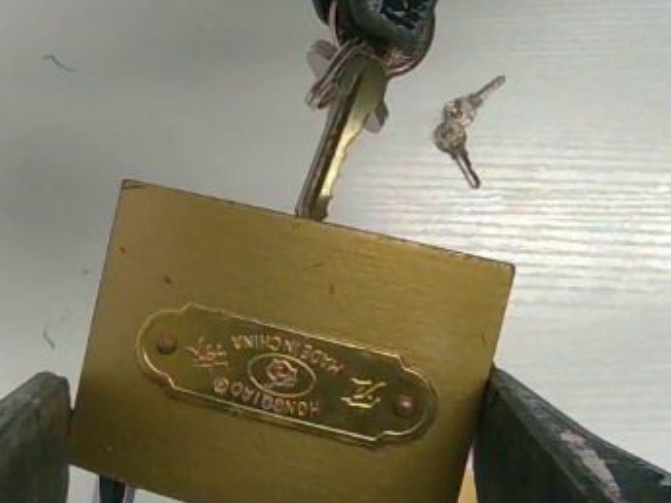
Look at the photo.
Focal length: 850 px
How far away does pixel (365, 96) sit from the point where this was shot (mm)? approximately 140 mm
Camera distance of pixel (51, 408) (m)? approximately 0.127 m
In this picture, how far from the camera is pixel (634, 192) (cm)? approximately 40.7 cm
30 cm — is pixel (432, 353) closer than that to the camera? yep
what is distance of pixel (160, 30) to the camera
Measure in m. approximately 0.418 m
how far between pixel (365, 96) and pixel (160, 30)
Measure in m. approximately 0.304 m
